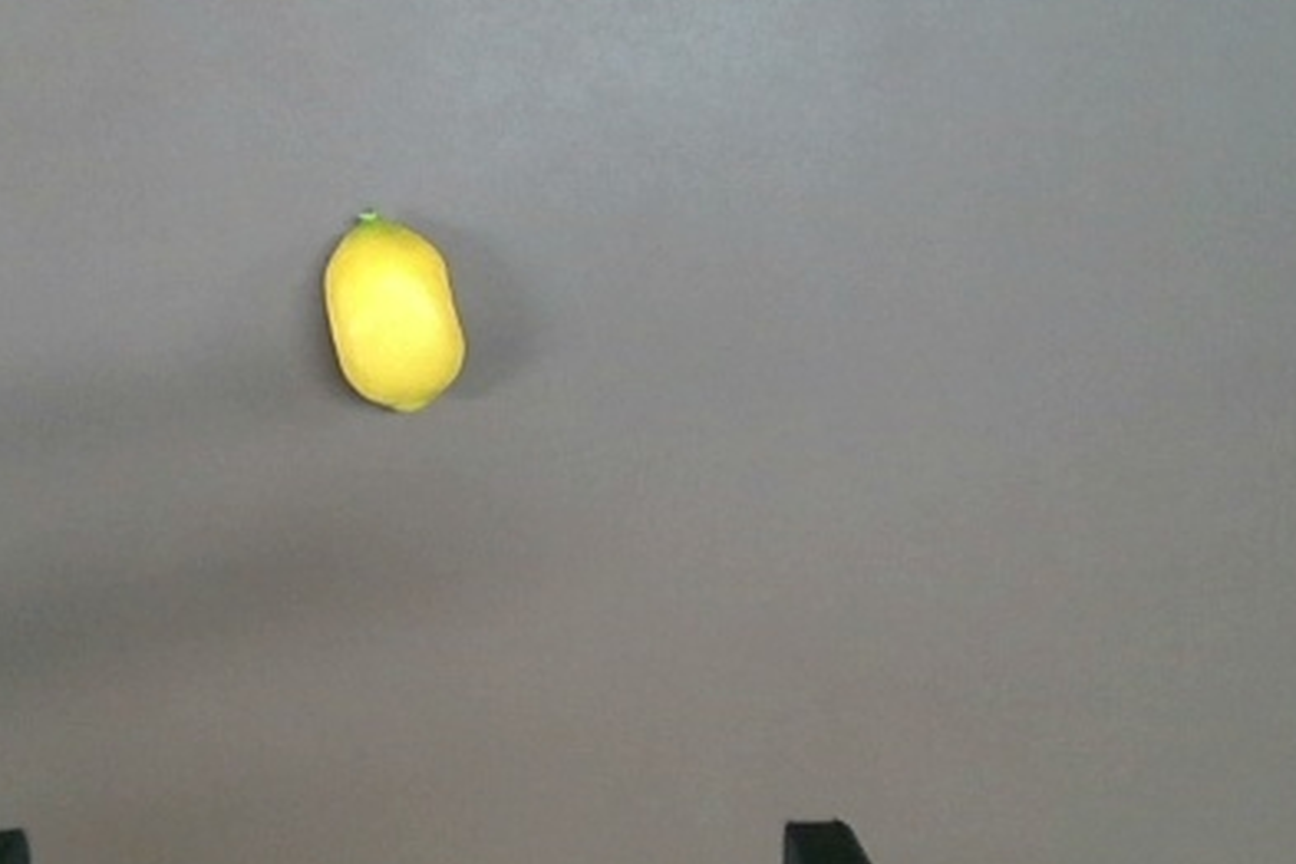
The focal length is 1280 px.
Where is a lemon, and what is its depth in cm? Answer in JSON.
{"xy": [390, 281], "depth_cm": 56.0}
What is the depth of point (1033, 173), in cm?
61.5
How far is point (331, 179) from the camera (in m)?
0.606
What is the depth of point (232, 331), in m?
0.617
